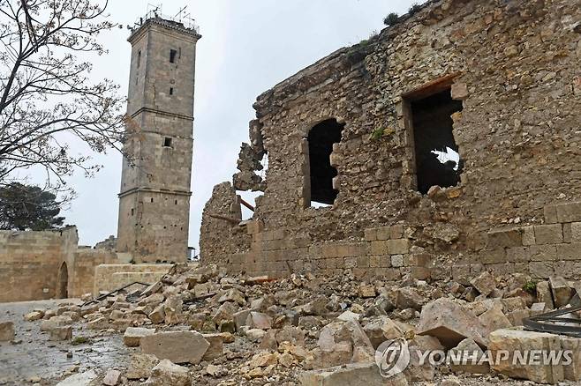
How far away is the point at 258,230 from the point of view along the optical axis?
973 centimetres

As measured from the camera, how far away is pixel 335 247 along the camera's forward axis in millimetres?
7980

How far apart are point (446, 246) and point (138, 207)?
20.1m

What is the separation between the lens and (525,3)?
612 centimetres

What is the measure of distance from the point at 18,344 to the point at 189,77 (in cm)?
2349

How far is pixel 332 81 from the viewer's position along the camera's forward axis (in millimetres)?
8805

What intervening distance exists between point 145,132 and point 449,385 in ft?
78.6

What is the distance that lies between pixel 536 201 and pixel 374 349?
3.46m

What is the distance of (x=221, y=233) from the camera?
35.4ft

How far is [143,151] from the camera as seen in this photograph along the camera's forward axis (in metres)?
24.5

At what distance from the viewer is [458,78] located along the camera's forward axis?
6.78 meters

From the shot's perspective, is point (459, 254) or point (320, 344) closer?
point (320, 344)

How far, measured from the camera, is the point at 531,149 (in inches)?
230

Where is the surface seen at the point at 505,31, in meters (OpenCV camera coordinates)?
(3.20, -2.41, 6.32)

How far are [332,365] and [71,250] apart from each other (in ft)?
61.0

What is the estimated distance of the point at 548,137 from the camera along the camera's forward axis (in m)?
5.71

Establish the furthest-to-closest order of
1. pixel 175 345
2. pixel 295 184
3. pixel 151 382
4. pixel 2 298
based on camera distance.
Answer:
pixel 2 298 > pixel 295 184 > pixel 175 345 > pixel 151 382

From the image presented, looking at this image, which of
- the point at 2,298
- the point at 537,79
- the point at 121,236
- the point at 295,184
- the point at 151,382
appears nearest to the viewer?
the point at 151,382

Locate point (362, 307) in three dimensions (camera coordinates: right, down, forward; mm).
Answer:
(1070, 1700, 6312)

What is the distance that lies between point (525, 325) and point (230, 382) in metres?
2.58

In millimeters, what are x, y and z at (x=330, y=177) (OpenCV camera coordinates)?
(1224, -471, 12938)

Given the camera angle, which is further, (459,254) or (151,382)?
(459,254)

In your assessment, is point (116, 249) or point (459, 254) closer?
point (459, 254)
